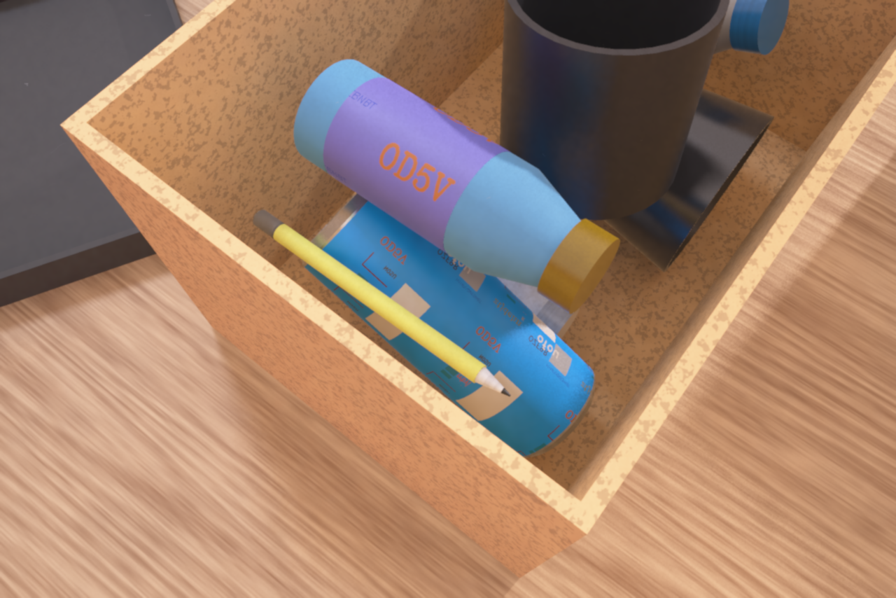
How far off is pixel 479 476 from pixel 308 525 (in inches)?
6.27

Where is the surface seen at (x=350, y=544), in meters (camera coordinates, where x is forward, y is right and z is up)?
(0.345, -0.046, -0.114)

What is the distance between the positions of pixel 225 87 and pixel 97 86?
0.22 meters

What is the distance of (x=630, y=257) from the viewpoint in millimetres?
405

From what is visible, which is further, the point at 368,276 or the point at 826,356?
the point at 826,356

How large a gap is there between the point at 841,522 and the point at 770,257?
20.1cm

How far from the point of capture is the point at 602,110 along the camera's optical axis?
0.26m

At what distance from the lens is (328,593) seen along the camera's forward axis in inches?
13.23

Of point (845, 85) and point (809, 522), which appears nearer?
point (809, 522)

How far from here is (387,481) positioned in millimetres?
357

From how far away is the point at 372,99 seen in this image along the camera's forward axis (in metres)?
0.26

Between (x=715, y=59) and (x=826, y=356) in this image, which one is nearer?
(x=826, y=356)

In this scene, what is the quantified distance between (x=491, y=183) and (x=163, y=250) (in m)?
0.14

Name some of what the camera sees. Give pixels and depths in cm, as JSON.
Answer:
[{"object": "bottle", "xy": [450, 184], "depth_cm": 24.6}]

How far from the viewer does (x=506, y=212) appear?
241 mm

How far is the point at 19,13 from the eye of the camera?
47.1cm

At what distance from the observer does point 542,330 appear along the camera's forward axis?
31.6 centimetres

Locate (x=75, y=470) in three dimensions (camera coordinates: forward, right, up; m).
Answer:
(0.357, -0.180, -0.083)
